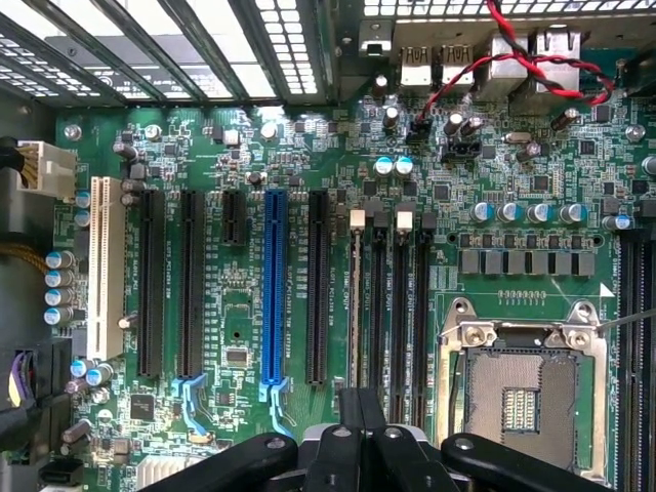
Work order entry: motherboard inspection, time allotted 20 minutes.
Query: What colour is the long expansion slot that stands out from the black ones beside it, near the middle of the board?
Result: That slot is blue.
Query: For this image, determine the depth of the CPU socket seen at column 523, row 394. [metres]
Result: 0.187 m
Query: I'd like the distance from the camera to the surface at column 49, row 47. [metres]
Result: 0.146 m
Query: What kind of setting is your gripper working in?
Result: It is inside an open computer case, above a circuit board.
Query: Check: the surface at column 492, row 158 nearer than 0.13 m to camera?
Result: Nope
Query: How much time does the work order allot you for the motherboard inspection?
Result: The work order allots 20 minutes for the inspection.
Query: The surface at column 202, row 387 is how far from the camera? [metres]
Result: 0.198 m
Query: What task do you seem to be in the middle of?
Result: I seem to be working on the inside of a computer, with my gripper held over its motherboard.
